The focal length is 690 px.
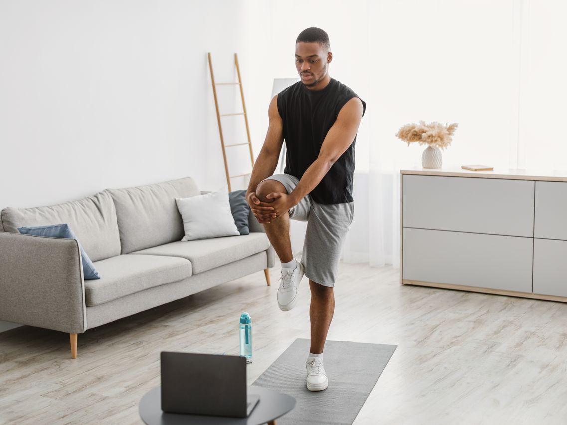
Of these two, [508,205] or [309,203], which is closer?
[309,203]

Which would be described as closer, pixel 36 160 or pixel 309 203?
pixel 309 203

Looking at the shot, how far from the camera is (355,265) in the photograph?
611 cm

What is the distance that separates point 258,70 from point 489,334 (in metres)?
3.50

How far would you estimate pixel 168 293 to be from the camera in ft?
14.3

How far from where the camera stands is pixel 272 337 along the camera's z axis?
4.11m

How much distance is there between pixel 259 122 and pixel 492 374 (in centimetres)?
378

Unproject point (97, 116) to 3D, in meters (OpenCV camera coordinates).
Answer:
(-1.30, -0.67, 4.82)

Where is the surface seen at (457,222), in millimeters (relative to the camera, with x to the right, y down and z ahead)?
(1261, 72, 5023)

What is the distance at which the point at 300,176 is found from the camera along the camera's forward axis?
3211 millimetres

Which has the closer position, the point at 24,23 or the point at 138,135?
the point at 24,23

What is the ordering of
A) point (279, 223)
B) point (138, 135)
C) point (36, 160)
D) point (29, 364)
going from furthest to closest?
1. point (138, 135)
2. point (36, 160)
3. point (29, 364)
4. point (279, 223)

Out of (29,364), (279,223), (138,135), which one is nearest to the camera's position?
(279,223)

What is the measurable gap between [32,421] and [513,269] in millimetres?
3340

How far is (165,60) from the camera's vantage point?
539cm

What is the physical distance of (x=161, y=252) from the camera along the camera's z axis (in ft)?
15.3

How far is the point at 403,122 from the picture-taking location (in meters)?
5.90

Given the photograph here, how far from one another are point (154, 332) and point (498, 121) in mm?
3169

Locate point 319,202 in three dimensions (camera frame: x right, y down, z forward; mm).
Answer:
(169, -46, 3203)

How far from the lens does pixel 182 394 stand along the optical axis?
7.07 ft

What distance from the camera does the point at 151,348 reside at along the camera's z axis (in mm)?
3952

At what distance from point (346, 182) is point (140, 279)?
1.53 metres

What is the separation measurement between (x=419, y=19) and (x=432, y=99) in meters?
0.67
